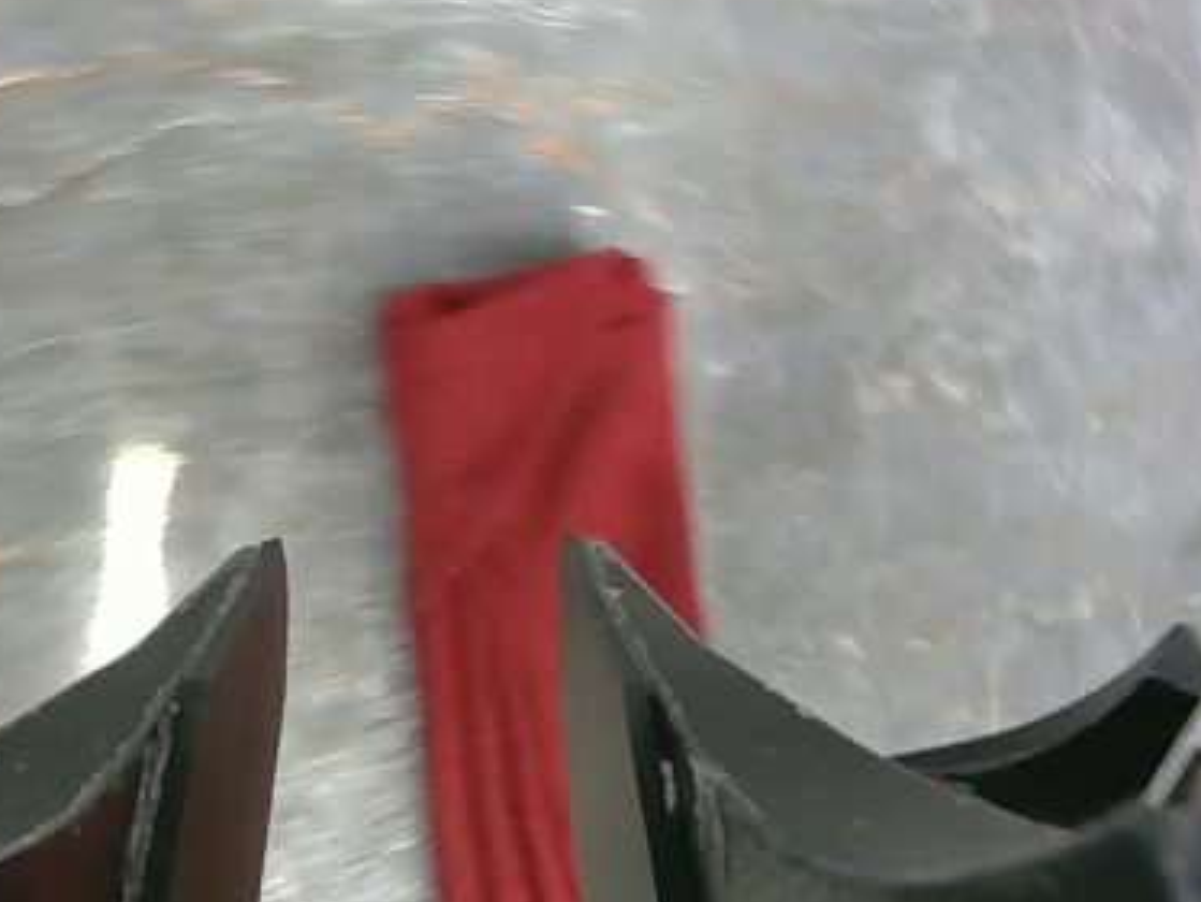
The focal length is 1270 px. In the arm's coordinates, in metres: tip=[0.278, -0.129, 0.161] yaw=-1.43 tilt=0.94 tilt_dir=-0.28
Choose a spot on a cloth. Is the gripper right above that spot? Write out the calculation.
Cloth: pixel (532, 378)
Going straight down, the gripper lands at: (94, 476)
Error right in the picture ≈ 0.109 m
Error up in the picture ≈ 0.020 m
Picture right, in the arm's axes = (cos(yaw), sin(yaw)) = (cos(-1.43), sin(-1.43)) = (0.140, -0.990)
Picture up, in the arm's axes = (-sin(yaw), cos(yaw)) = (0.990, 0.140)
Move = error right · picture right + error up · picture up = 0.109 · (0.140, -0.990) + 0.020 · (0.990, 0.140) = (0.035, -0.105) m
Goal = tip + move = (0.278, -0.129) + (0.035, -0.105) = (0.313, -0.234) m
Distance to move = √(0.035² + (-0.105)²) = 0.111 m
Lined up (within 0.02 m)? 0.111 ≥ 0.02, so no
